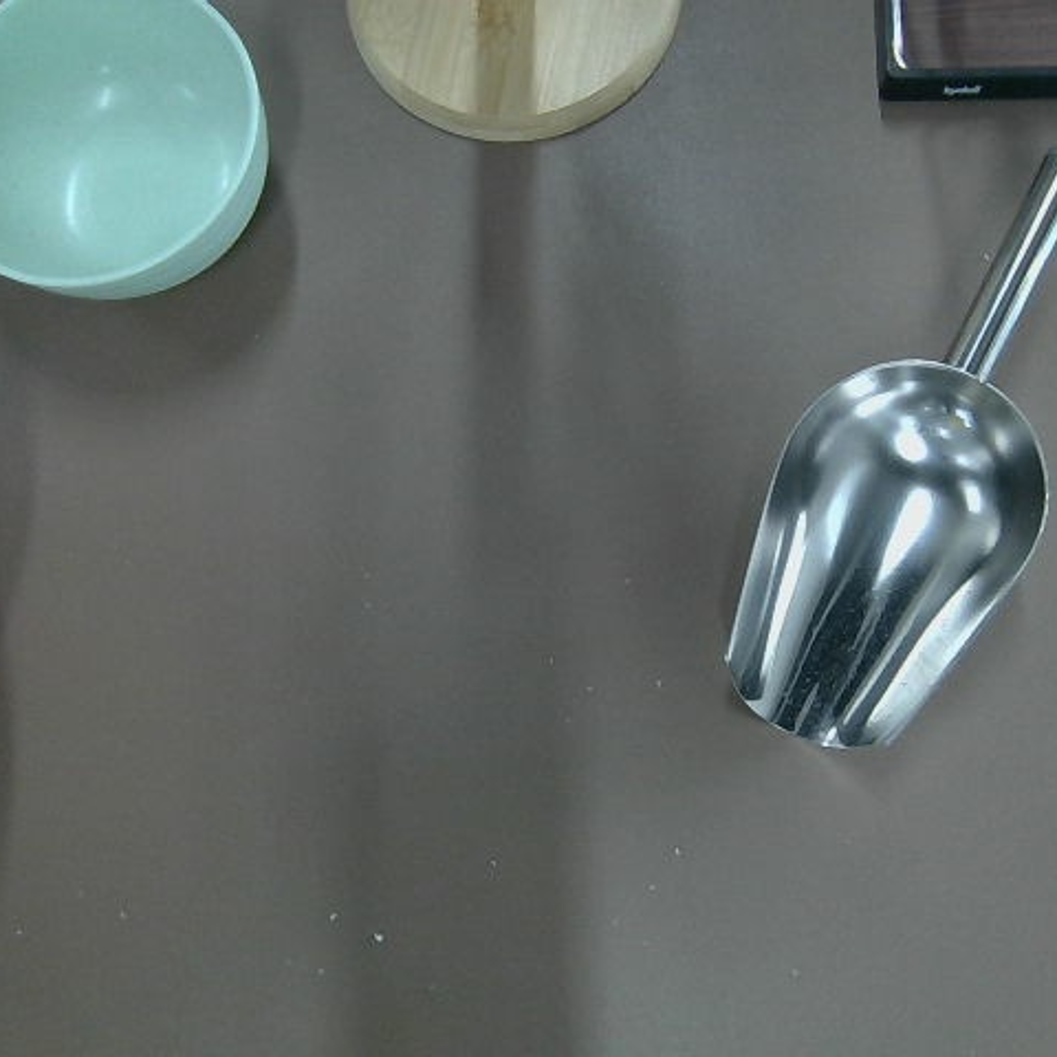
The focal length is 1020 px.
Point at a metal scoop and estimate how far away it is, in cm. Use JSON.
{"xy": [906, 500], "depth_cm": 37.4}
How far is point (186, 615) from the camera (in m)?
0.411
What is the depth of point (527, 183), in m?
0.440
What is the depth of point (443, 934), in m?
0.386
